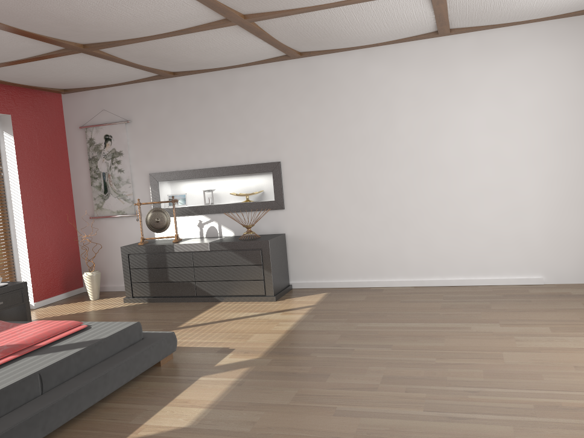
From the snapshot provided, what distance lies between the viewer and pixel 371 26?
13.7 feet

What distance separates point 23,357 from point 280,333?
5.96 ft

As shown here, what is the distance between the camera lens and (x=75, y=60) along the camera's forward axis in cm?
467

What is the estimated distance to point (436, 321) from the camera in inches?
162

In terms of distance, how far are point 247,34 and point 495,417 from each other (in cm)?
328

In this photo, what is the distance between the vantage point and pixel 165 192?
20.6 feet

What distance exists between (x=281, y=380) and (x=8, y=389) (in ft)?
4.73

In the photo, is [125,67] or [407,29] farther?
[125,67]

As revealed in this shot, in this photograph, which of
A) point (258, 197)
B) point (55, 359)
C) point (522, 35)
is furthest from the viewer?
point (258, 197)

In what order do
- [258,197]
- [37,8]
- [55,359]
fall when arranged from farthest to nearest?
[258,197], [37,8], [55,359]

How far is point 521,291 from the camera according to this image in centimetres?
480

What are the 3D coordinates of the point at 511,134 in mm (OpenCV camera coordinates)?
(2045, -791, 4963)

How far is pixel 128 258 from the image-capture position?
18.8 feet

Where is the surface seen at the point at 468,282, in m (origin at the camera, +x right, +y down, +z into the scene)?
(1.72, 0.61, 5.20)

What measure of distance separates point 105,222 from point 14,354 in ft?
11.5

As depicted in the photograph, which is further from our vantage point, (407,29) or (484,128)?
(484,128)

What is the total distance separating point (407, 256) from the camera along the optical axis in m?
5.37

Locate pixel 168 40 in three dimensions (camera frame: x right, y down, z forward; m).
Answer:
(-0.99, -1.42, 4.26)

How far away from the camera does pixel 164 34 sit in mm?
4094

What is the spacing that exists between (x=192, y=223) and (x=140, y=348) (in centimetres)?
275

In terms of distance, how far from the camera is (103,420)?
9.36 feet

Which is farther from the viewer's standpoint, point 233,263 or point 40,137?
point 40,137

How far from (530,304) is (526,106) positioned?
184 cm
